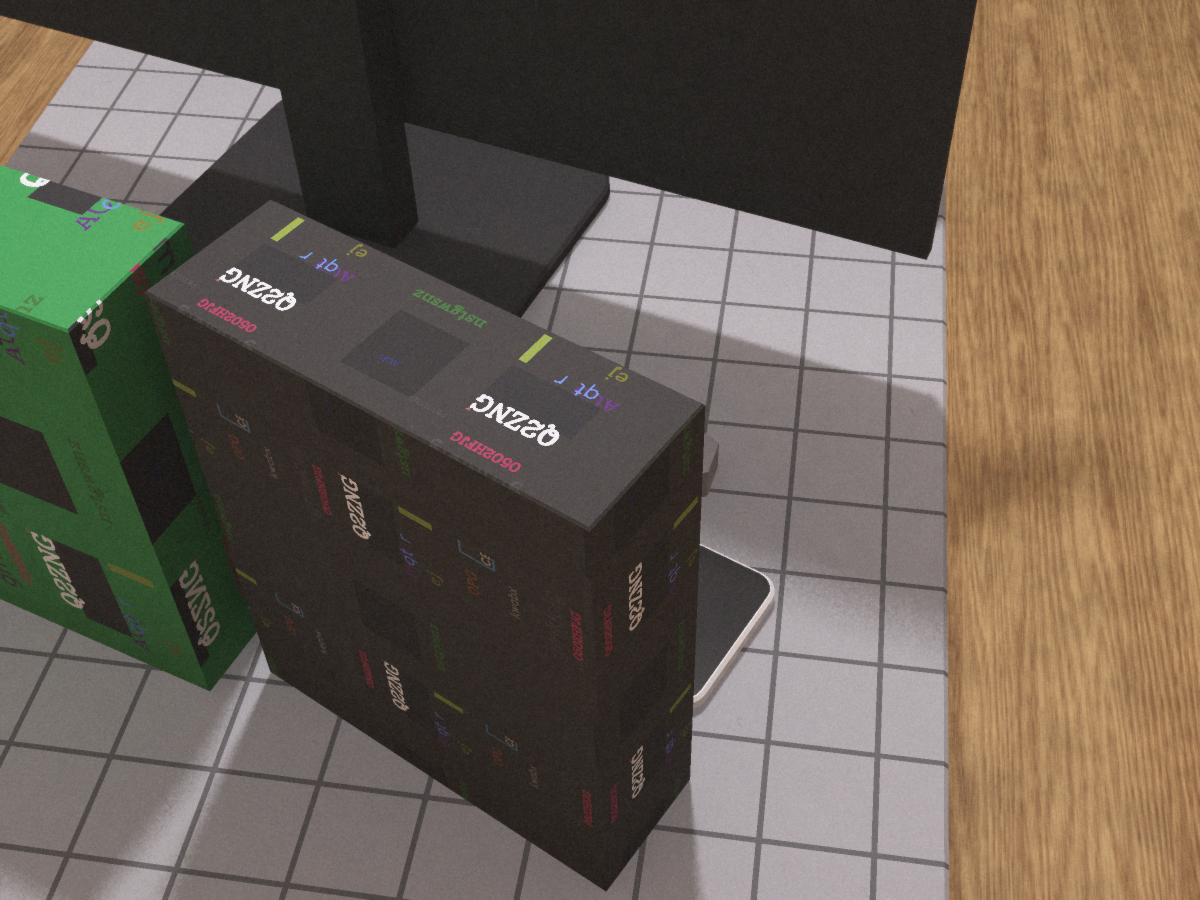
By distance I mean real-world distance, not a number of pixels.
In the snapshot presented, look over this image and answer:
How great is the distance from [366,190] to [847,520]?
0.304 m

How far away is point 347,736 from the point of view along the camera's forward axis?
0.590 m

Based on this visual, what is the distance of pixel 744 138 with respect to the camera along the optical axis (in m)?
0.667

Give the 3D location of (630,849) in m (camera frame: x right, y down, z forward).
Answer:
(0.011, 0.149, 0.544)

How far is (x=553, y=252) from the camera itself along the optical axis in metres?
0.778

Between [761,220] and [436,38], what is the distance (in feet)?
0.687

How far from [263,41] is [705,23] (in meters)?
0.254

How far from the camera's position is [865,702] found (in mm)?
595

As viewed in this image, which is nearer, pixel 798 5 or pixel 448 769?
pixel 448 769

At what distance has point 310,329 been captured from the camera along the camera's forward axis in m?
0.444

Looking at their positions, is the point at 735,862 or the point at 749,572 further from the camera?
the point at 749,572

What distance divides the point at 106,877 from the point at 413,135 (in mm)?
465

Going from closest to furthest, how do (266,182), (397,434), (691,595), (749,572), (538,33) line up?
(397,434) < (691,595) < (749,572) < (538,33) < (266,182)

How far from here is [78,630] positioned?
625 millimetres

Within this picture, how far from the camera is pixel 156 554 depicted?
53.9 cm

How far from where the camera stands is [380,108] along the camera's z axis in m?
0.725

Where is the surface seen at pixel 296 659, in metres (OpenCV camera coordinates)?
(-0.121, 0.084, 0.583)

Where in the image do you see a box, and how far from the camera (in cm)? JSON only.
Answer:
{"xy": [450, 526], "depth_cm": 43.3}
